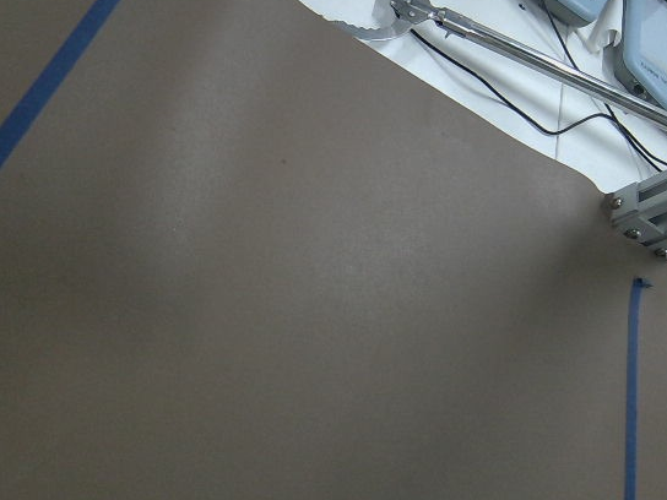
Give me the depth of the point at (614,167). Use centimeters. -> ~65.2 centimeters
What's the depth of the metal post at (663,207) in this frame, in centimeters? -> ~39.8 centimeters
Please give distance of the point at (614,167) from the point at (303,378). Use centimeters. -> ~52.5 centimeters
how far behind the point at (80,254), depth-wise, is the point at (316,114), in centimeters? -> ~8.9 centimeters
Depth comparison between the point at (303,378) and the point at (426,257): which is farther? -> the point at (426,257)
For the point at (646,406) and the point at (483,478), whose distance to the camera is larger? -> the point at (646,406)
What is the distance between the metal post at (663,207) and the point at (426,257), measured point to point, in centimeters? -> ~18.6 centimeters
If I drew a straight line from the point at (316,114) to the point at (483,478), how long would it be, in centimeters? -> ~22.7 centimeters
